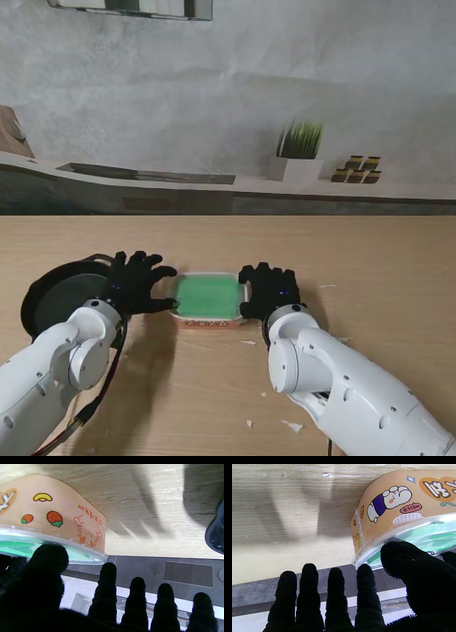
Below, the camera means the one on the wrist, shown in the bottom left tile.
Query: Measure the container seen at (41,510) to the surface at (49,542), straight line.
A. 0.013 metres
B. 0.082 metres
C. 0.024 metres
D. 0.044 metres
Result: C
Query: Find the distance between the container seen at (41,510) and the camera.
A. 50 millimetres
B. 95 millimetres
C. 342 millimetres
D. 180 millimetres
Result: B
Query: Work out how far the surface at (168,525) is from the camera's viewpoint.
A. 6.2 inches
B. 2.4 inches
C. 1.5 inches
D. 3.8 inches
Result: A
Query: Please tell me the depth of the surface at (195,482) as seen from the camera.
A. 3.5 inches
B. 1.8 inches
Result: A
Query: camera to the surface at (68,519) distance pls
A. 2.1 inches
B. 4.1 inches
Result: B
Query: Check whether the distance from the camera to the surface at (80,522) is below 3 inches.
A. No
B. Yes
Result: A
